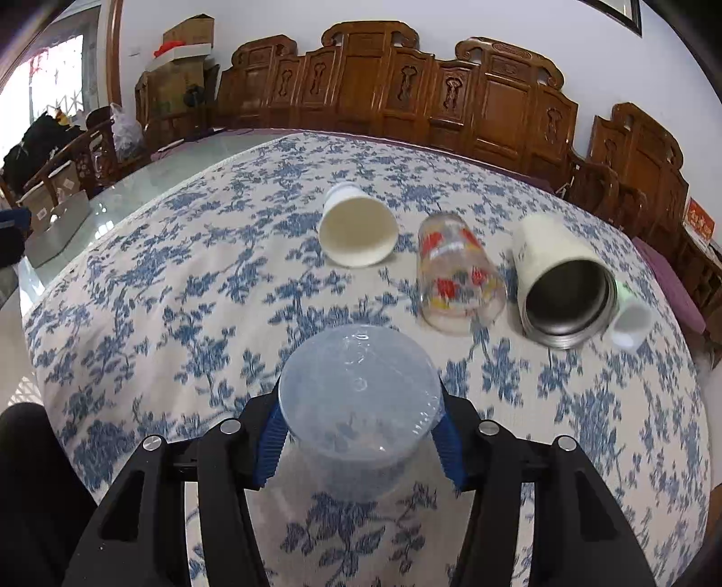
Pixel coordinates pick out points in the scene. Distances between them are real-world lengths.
- how far apart pixel <494, 107> and pixel <434, 241>
Use a full sentence.
- The estimated distance from pixel <434, 241> to pixel <494, 107> is 121.1 cm.
- I want to know how far pixel <494, 107> is from the camera. Use a full sentence.
- The camera's distance to pixel <494, 107> comes out to 90.3 cm.
- Estimate the distance from the camera to pixel <246, 356>. Use a full sentence.
- Pixel <246, 356> appears at a camera distance of 18.5 cm.
- How much extra distance from the camera does pixel <500, 126> have compared with pixel <434, 241>? Use a full sentence.
- The distance from the camera to pixel <500, 126> exceeds that to pixel <434, 241> by 72.6 cm.
- What's the depth of pixel <306, 528> in this frame? Use a full sentence.
- Relative to the camera, pixel <306, 528> sits at a depth of 11.1 cm.
